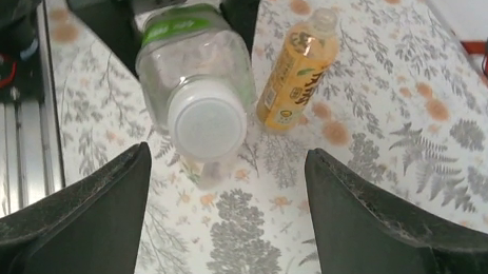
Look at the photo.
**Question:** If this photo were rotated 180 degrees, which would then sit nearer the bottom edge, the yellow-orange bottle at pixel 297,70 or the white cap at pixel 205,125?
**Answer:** the yellow-orange bottle

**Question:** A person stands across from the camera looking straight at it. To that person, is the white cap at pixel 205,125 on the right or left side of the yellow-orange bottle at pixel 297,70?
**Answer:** right

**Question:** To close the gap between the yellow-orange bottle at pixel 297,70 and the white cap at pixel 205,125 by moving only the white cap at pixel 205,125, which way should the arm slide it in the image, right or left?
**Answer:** right

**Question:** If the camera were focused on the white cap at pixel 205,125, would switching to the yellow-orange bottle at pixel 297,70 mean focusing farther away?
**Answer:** yes

